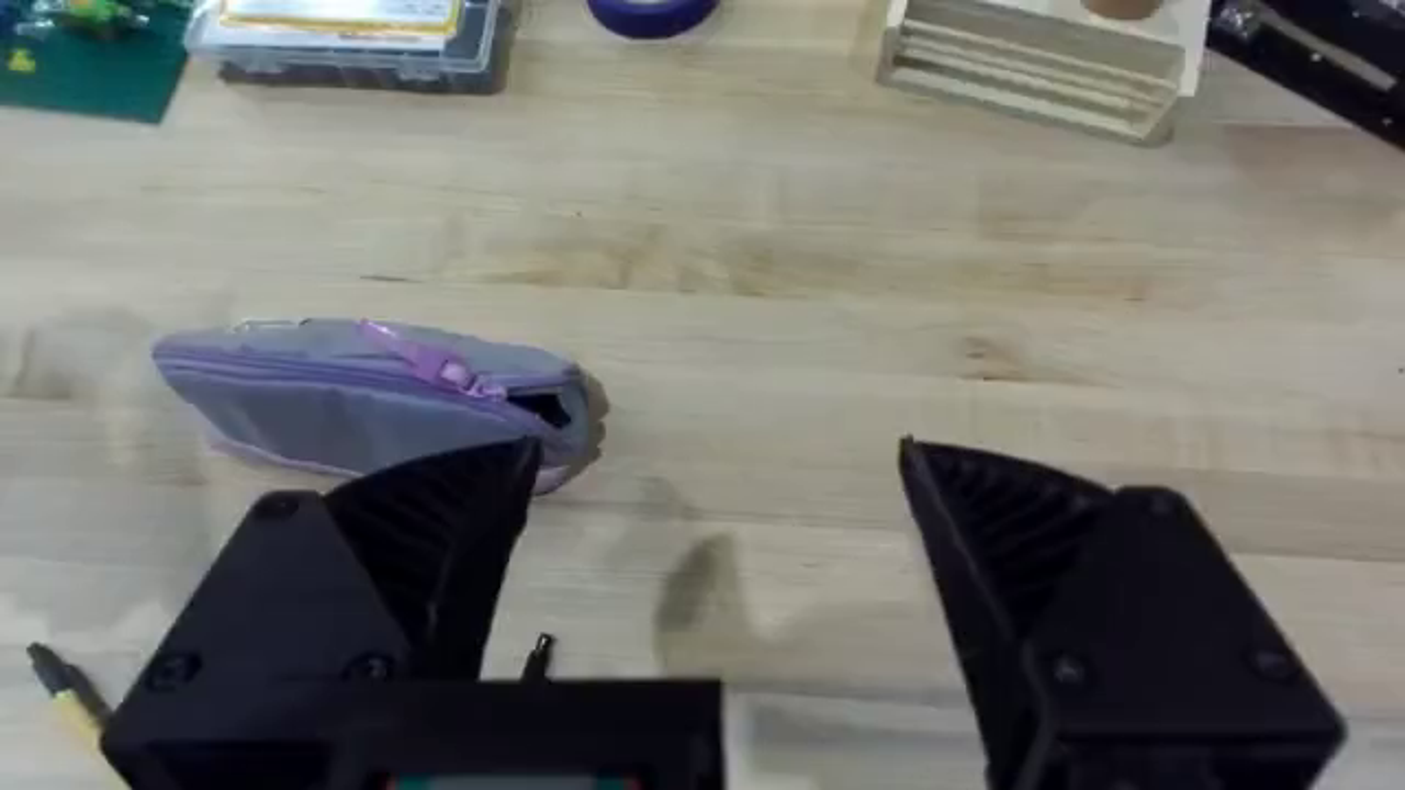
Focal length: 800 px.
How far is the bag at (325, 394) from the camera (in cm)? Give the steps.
Physical span ≈ 20.6 cm
Opposite edges: (164, 380), (589, 419)
Span in pixels = √((589 − 164)² + (419 − 380)²) = 427 px
Depth = focal length × physical span / span in pixels = 800 × 20.6 / 427 = 38.6 cm
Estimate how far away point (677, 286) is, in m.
0.493
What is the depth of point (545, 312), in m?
0.490
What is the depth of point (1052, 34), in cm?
48.7
